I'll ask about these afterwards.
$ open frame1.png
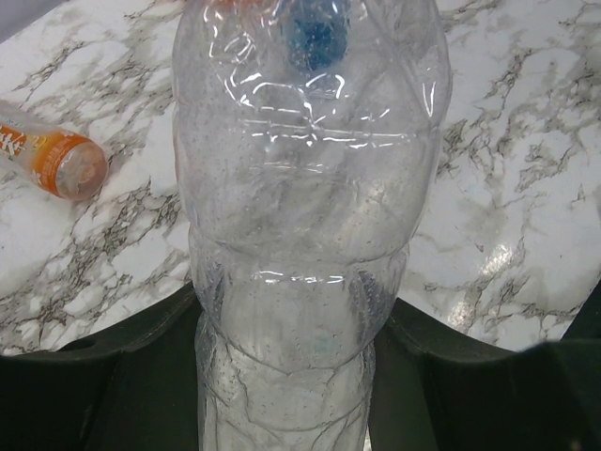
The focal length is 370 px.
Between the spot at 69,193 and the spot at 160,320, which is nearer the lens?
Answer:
the spot at 160,320
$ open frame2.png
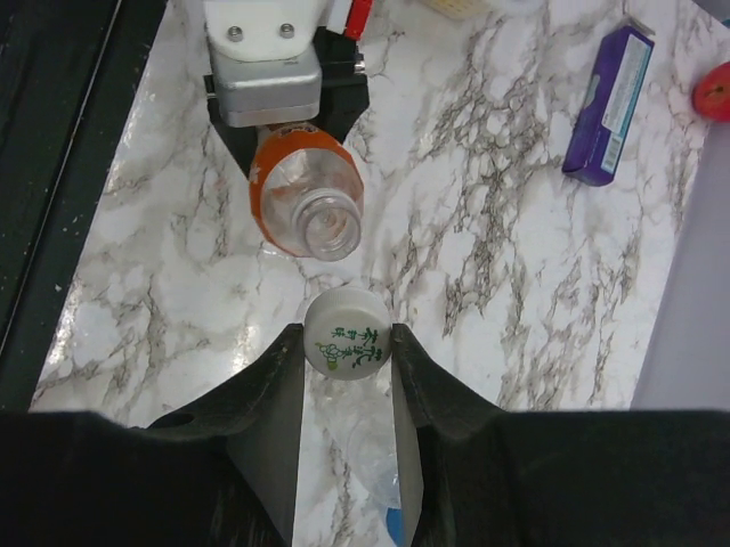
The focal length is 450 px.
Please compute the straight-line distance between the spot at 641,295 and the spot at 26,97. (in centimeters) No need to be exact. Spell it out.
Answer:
seventy-four centimetres
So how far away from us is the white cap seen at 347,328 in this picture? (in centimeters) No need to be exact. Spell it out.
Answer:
fourteen centimetres
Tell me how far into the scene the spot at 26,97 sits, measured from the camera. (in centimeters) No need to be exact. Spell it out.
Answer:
thirty-seven centimetres
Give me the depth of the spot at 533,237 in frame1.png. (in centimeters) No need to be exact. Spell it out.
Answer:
thirty-eight centimetres
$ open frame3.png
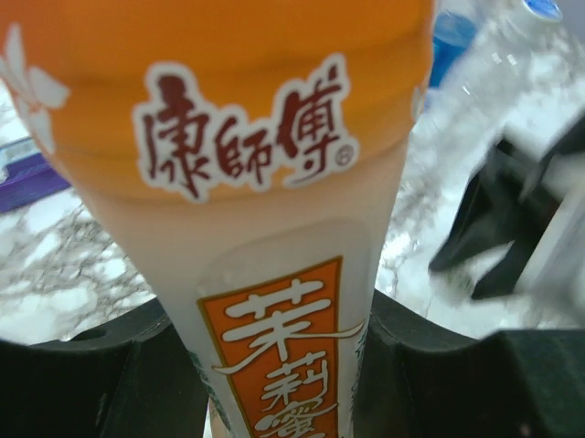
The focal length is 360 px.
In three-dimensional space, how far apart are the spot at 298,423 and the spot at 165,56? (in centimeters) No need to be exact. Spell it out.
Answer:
nine centimetres
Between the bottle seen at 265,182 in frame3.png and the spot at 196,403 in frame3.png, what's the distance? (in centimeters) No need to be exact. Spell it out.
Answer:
eight centimetres
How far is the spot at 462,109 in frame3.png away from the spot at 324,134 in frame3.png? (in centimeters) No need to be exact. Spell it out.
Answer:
fifty-three centimetres
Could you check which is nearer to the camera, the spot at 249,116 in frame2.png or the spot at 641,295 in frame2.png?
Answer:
the spot at 249,116 in frame2.png
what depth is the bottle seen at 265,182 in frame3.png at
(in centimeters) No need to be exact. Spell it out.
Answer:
five centimetres
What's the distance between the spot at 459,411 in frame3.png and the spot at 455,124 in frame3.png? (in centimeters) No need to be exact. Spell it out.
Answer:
fifty-one centimetres
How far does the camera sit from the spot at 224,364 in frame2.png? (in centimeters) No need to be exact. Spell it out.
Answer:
forty-four centimetres
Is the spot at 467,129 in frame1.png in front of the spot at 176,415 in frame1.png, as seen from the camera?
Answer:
no
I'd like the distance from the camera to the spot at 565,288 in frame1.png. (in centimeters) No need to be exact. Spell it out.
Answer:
thirty-six centimetres
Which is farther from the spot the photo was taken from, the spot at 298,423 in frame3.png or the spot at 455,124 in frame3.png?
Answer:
the spot at 455,124 in frame3.png
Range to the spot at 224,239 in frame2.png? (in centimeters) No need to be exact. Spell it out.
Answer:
forty-three centimetres
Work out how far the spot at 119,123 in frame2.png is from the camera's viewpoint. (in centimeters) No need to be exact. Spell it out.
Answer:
forty centimetres
